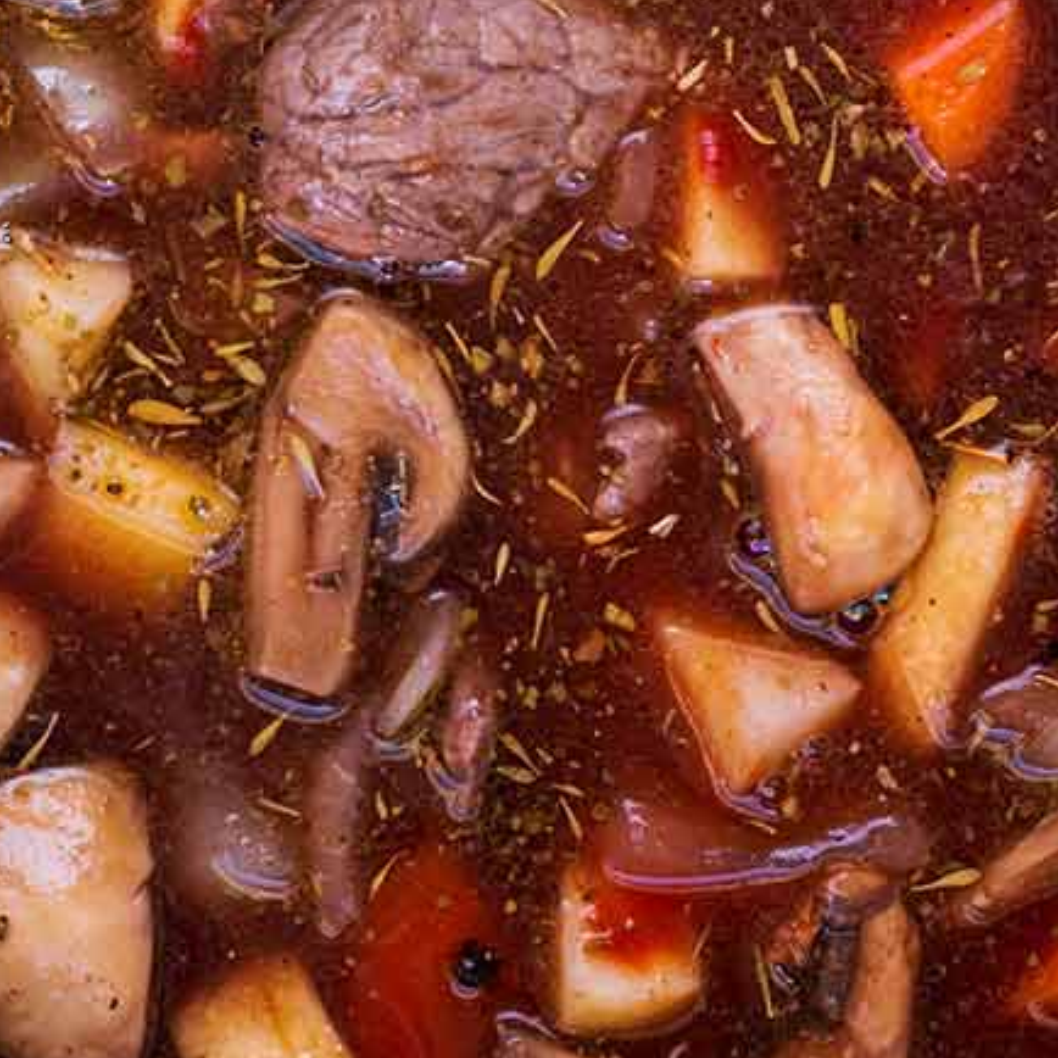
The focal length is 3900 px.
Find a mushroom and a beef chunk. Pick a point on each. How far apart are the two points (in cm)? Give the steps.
Mushroom: pixel (344, 486), depth ≈ 38.0 cm
Beef chunk: pixel (440, 98), depth ≈ 37.9 cm
Difference in the image plane ≈ 3.9 cm
Depth difference = 38.0 − 37.9 = 0.1 cm
Straight-line distance = √(difference in the image plane² + depth difference²) = √(3.9² + 0.1²) = 3.9 cm
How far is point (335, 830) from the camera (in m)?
0.386
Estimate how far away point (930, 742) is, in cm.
39.0
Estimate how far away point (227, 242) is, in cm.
38.9
